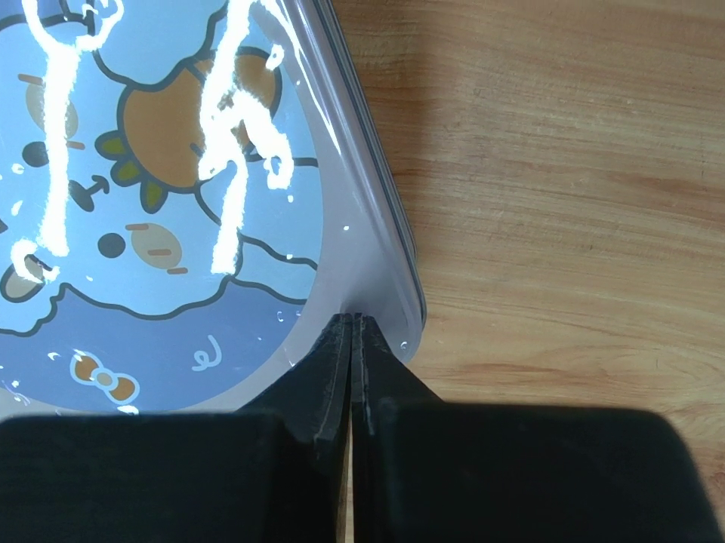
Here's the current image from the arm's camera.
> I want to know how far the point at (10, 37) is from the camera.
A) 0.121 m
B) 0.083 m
A
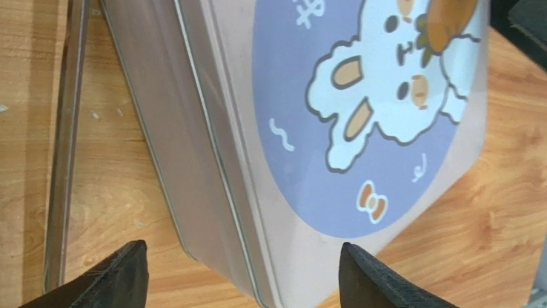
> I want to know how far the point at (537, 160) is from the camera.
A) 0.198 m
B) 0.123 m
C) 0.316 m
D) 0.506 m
D
